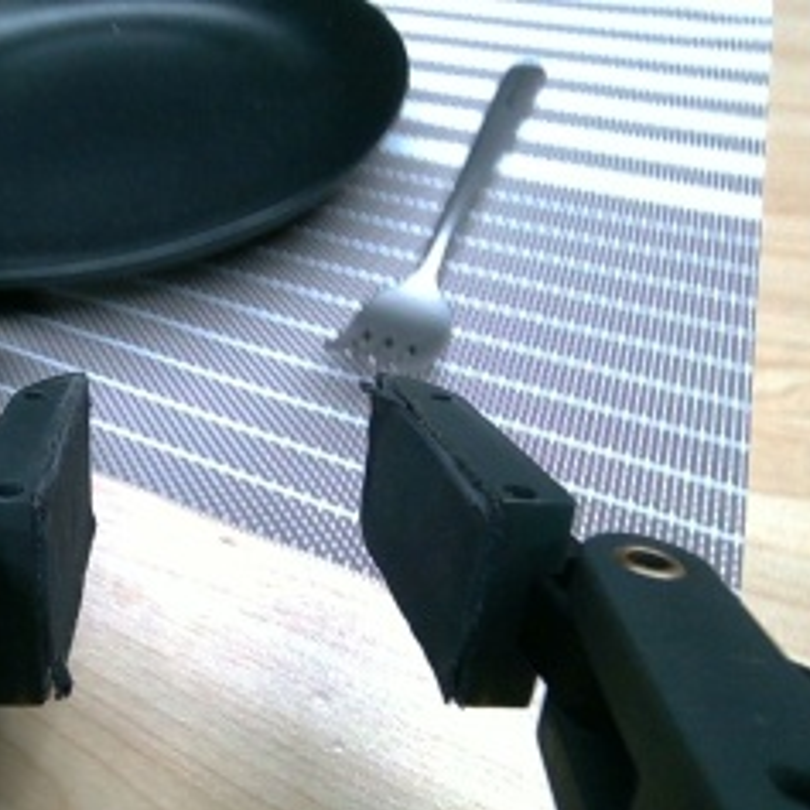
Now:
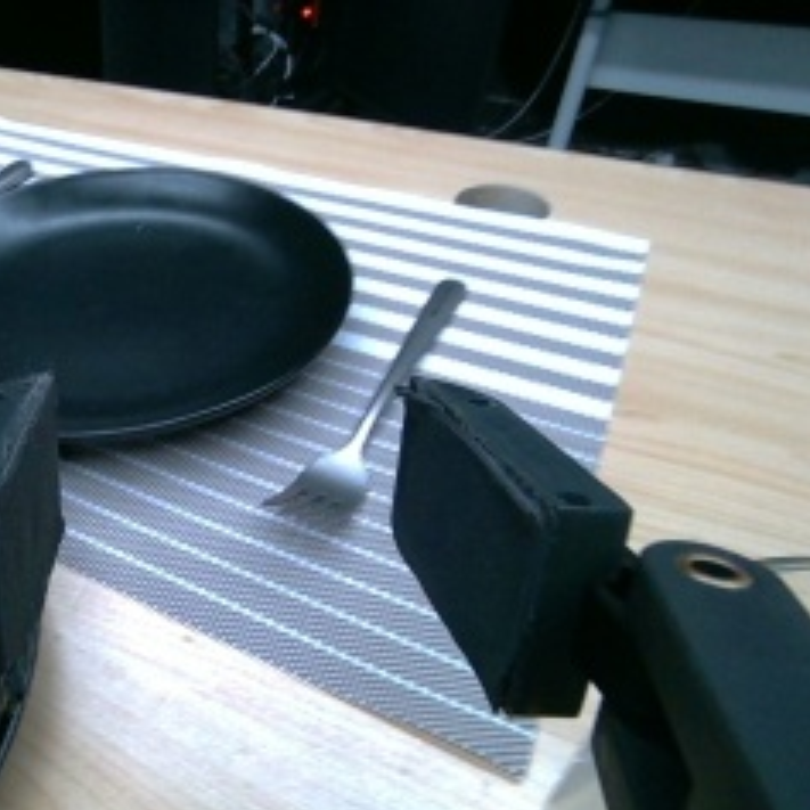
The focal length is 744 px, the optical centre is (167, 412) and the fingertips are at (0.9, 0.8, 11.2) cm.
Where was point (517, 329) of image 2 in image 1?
[621, 119]
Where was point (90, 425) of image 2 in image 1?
[65, 258]
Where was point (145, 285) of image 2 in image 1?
[128, 91]
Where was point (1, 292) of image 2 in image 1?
out of view
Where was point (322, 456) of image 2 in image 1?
[384, 288]
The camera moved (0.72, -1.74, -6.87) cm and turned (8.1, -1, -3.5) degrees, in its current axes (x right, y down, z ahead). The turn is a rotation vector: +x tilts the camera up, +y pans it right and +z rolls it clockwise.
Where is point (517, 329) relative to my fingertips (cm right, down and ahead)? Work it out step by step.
Same point in image 1: (621, 119)
Lens distortion: small
Corrected for the turn = (621, 119) rotated by (-8.1, 1, 3.5) degrees = (633, 260)
Shift in x = 633 - 517 = 116 px
Pixels from centre = 633 - 167 = 466 px
Depth = (focal length * move right - pixels from centre * move ahead) / shift = (744 * 0.72 - 466 * (-6.87)) / 116 = (535.68 - (-3201.42)) / 116 = 3737.1 / 116 = 32.2 cm
Right of the camera = (x - centre x) * depth / focal length = (517 - 167) * 32.2 / 744 = 15.1 cm
Down from the camera = (y - centre y) * depth / focal length = (329 - 412) * 32.2 / 744 = -3.6 cm
Offset = (right, down, depth) - fingertips = (15.1, -3.6, 32.2) - (0.9, 0.8, 11.2) = (14.2, -4.4, 21.0) cm
Between the fingers? no
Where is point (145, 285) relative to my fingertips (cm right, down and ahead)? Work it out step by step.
Same point in image 1: (128, 91)
Lens distortion: small
Corrected for the turn = (128, 91) rotated by (-8.1, 1, 3.5) degrees = (158, 208)
Shift in y = 208 - 285 = -77 px
Pixels from centre = 208 - 412 = -204 px
Depth = (focal length * move down - pixels from centre * move ahead) / shift = (744 * (-1.74) - (-204) * (-6.87)) / (-77) = (-1294.56 - 1401.48) / (-77) = -2696.04 / (-77) = 35.0 cm
Right of the camera = (x - centre x) * depth / focal length = (145 - 167) * 35.0 / 744 = -1.0 cm
Down from the camera = (y - centre y) * depth / focal length = (285 - 412) * 35.0 / 744 = -6.0 cm
Offset = (right, down, depth) - fingertips = (-1.0, -6.0, 35.0) - (0.9, 0.8, 11.2) = (-1.9, -6.8, 23.8) cm
Between the fingers? no
